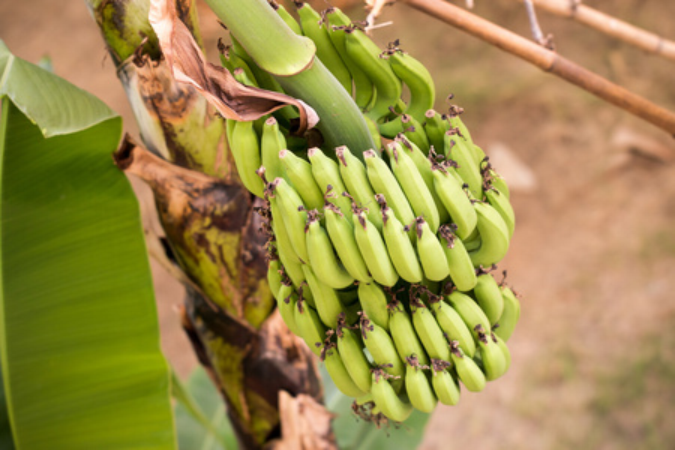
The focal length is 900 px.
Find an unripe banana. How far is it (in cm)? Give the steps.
Position in the image: (351, 66)
Edge pixels: (330, 8), (366, 105)
Size in the image = sqrt((366 - 330)^2 + (105 - 8)^2) = 103 px
True size: about 12.5 cm
Depth = focal length * true size / size in the image = 900 * 12.5 / 103 = 109.2 cm
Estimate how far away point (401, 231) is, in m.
0.948
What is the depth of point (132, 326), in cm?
136.4
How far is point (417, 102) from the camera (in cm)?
107.5
